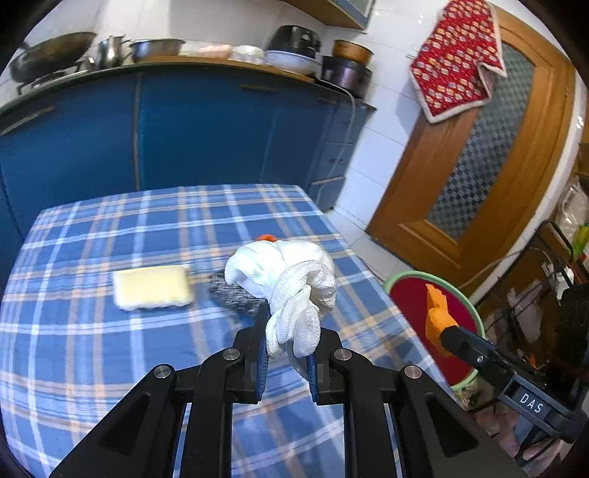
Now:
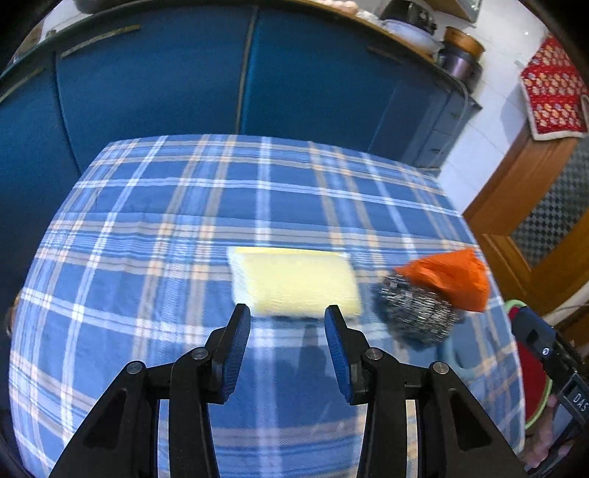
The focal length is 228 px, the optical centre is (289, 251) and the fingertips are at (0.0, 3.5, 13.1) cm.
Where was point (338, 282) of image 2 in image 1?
[174, 282]
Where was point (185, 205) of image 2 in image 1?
[92, 251]
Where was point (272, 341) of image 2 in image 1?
[141, 326]
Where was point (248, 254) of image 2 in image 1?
[121, 275]
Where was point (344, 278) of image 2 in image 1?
[179, 278]
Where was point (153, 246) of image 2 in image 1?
[75, 280]
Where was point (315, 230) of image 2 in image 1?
[171, 253]
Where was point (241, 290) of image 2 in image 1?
[119, 295]
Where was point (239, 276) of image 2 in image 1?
[118, 287]
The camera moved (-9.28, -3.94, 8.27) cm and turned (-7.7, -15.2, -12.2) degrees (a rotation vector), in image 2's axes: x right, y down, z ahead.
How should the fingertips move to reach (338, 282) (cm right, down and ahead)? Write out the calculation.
Match in image 1: (174, 282)
Lens distortion: too large to triangulate
Depth by eye ≈ 15.4 cm
Right of the camera = (x - centre x) * depth / focal length = (338 - 289) * 15.4 / 228 = 3.3 cm
Down from the camera = (y - centre y) * depth / focal length = (282 - 251) * 15.4 / 228 = 2.1 cm
Offset = (right, down, depth) - fingertips = (3.3, 2.1, 15.4) - (0.0, 3.5, 13.1) = (3.3, -1.4, 2.3) cm
Between the fingers? no
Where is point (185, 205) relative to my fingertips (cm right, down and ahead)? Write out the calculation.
Match in image 1: (92, 251)
Lens distortion: too large to triangulate
Depth by eye ≈ 19.5 cm
Right of the camera ≈ -9.8 cm
Down from the camera ≈ -4.3 cm
Offset = (right, down, depth) - fingertips = (-9.8, -4.3, 19.5) - (0.0, 3.5, 13.1) = (-9.8, -7.8, 6.4) cm
Between the fingers? no
